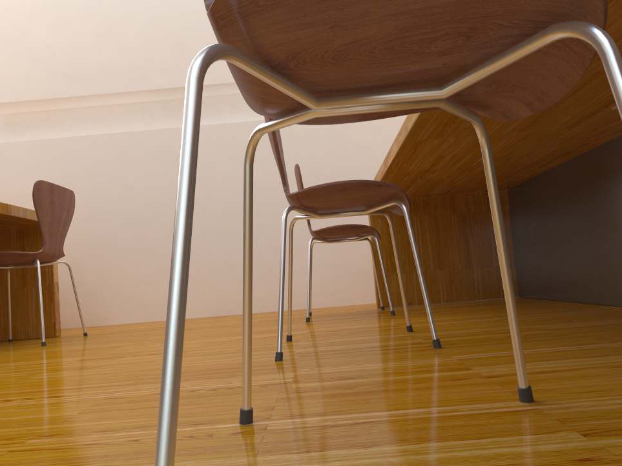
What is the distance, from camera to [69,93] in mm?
3667

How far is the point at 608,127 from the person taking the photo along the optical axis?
1.72 metres

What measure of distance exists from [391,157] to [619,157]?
0.74 meters

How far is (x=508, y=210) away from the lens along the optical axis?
2972 millimetres

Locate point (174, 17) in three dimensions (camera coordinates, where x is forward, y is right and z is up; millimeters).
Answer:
(3695, -881, 1385)

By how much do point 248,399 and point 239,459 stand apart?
0.15 metres

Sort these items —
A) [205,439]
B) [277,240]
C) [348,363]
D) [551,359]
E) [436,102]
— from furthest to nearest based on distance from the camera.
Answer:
[277,240] → [348,363] → [551,359] → [205,439] → [436,102]

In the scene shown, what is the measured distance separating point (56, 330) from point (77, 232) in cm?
97

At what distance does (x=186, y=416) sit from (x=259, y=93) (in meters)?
0.48

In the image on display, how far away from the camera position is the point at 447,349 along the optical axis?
126 centimetres

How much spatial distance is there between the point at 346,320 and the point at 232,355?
0.94 meters

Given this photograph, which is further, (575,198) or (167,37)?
(167,37)

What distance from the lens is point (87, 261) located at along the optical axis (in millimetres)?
3580

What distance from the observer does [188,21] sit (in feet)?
12.1

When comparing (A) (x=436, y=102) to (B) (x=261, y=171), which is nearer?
(A) (x=436, y=102)

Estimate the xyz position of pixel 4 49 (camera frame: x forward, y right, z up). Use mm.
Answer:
(3699, -1979, 1185)

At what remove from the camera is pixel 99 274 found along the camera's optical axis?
11.7 ft

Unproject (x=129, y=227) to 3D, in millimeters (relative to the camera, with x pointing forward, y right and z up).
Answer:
(3592, -1139, 34)

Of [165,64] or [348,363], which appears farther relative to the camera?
[165,64]

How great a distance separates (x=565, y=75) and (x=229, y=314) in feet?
10.4

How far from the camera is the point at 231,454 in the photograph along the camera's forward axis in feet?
1.98

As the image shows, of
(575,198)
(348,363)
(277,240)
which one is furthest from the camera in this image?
(277,240)

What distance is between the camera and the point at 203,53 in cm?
41
